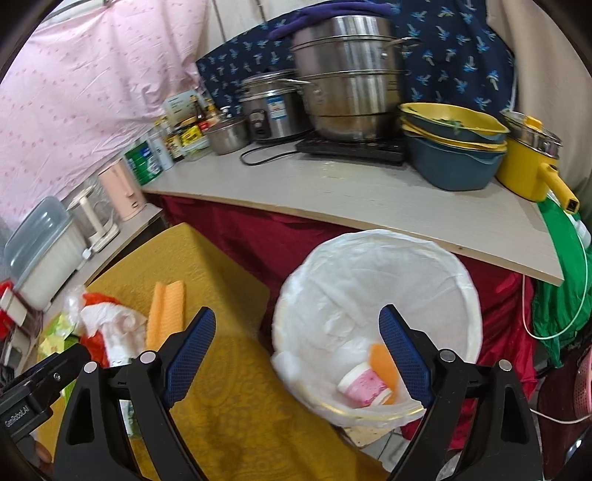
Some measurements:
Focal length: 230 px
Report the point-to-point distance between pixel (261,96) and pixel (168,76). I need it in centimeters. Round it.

71

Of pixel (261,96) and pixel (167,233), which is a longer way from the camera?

pixel (261,96)

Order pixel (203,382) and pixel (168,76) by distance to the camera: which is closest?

pixel (203,382)

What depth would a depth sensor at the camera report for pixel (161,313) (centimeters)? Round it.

31

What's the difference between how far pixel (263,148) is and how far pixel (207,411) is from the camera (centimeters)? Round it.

54

